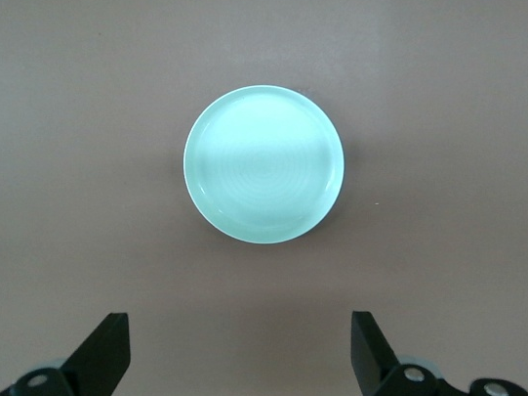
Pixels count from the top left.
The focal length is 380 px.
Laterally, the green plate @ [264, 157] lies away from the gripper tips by 1.0 cm to the right.
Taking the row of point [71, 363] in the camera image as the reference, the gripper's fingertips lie above it.
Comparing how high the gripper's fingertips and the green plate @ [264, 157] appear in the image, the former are lower.
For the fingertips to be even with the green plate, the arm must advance 28.7 cm.
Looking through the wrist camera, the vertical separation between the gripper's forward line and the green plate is 6.0 cm up.
